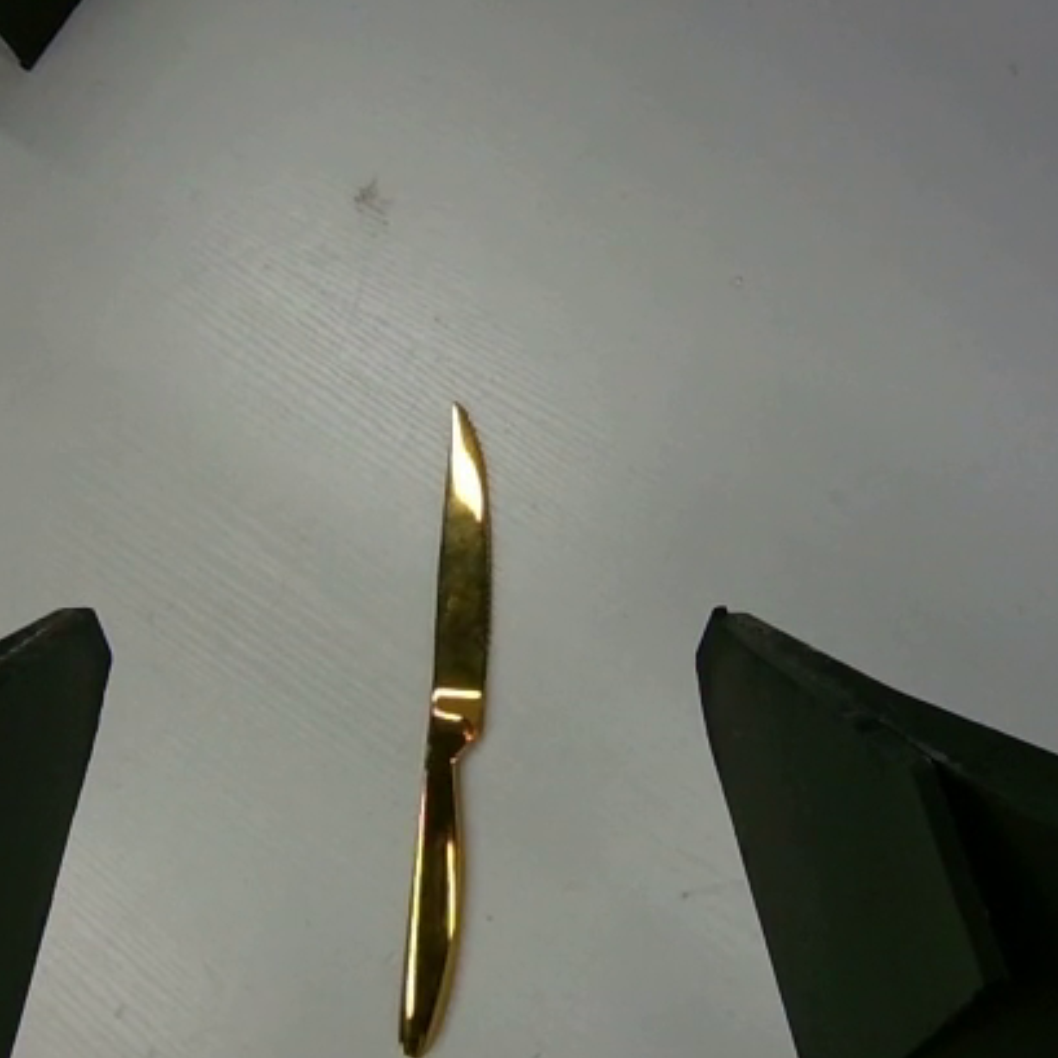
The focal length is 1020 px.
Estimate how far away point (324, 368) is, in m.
0.383
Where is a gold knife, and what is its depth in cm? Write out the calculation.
Location: (464, 552)
Opposite edges: (425, 1050), (478, 449)
Apparent size = √((478 − 425)² + (1050 − 449)²) = 603 px
Actual size ≈ 19.9 cm
Distance from the camera = focal length × actual size / apparent size = 1020 × 19.9 / 603 = 33.7 cm
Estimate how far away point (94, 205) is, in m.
0.412
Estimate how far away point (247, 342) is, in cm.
38.9
